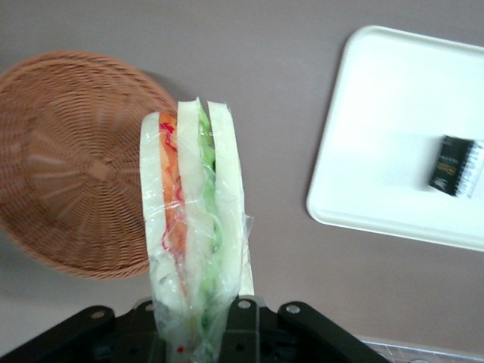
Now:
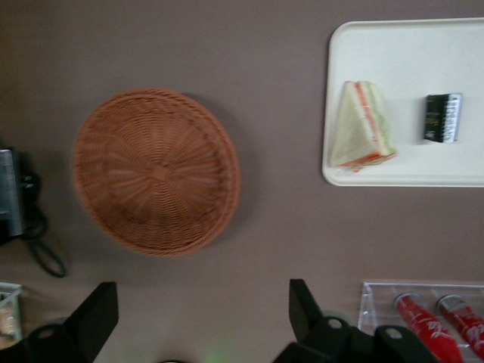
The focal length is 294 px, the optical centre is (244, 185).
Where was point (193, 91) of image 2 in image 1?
[161, 71]
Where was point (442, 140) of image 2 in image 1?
[453, 192]
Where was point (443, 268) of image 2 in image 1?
[418, 330]
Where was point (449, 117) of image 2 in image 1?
[468, 168]
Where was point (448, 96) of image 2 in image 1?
[472, 142]
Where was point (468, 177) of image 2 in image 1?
[466, 236]
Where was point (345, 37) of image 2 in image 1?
[364, 44]
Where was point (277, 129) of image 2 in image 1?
[261, 142]
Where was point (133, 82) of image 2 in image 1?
[80, 43]
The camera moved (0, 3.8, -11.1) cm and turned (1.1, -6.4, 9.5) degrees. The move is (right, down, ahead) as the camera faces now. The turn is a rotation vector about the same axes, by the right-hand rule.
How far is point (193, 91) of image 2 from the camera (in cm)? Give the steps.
Same point in image 1: (161, 71)
Lens distortion: small
Corrected for the turn = (161, 71) rotated by (-1.1, 6.4, -9.5) degrees = (179, 93)
Parallax in x = 179 - 193 = -14 px
Pixels from centre = 179 - 244 = -65 px
Depth = (focal length * move right - pixels from centre * move ahead) / parallax = (294 * 0 - (-65) * (-11.1)) / (-14) = (0 - 721.5) / (-14) = -721.5 / (-14) = 51.5 cm
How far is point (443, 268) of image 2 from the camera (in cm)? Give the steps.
Same point in image 1: (418, 330)
Lens distortion: small
Corrected for the turn = (418, 330) rotated by (-1.1, 6.4, -9.5) degrees = (492, 313)
Parallax in x = 492 - 443 = 49 px
Pixels from centre = 492 - 244 = 248 px
Depth = (focal length * move right - pixels from centre * move ahead) / parallax = (294 * 0 - 248 * (-11.1)) / 49 = (0 - (-2752.8)) / 49 = 2752.8 / 49 = 56.2 cm
